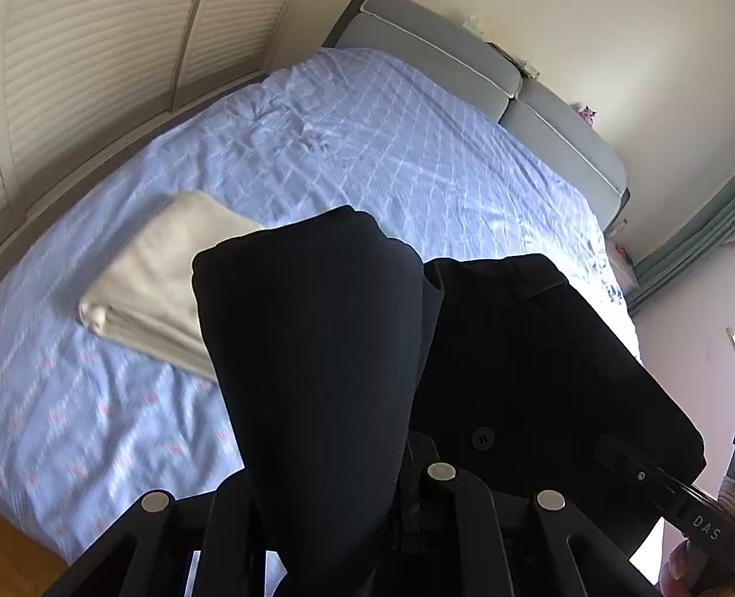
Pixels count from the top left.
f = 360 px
### How far into the scene is the surface at (340, 511), counting from the camera in cm? Reply in plain English.
The depth of the surface at (340, 511) is 6.3 cm.

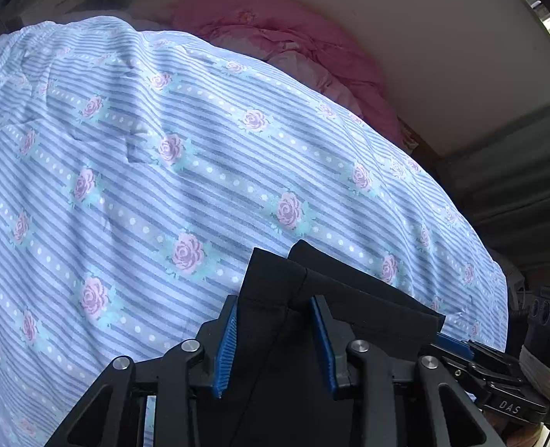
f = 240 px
### How far into the scene is the surface at (280, 344), counting from the camera in cm? Reply in plain English.
The depth of the surface at (280, 344) is 11.2 cm.

